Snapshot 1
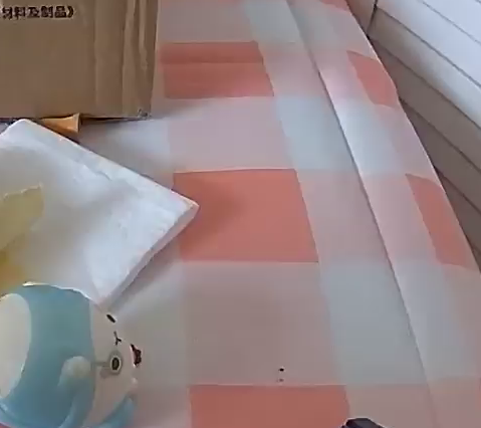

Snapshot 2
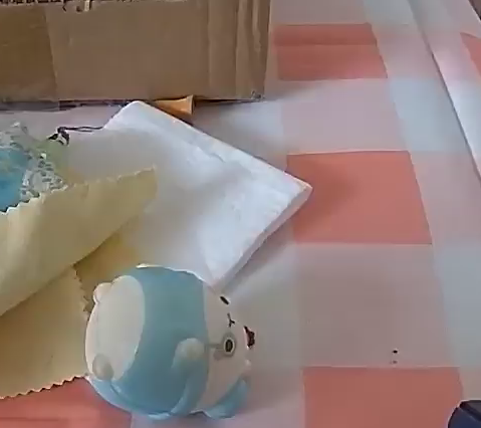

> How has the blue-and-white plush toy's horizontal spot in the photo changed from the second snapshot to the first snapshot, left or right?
left
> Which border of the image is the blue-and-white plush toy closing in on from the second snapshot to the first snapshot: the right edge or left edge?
left edge
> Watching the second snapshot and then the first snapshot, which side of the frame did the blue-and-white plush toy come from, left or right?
right
